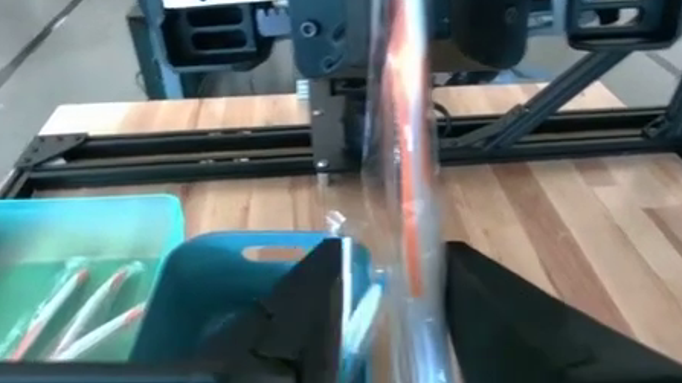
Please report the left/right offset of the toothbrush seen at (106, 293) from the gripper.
For the toothbrush seen at (106, 293): 8.2 inches left.
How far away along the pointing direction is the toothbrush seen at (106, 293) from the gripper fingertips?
About 9.8 inches along the axis.
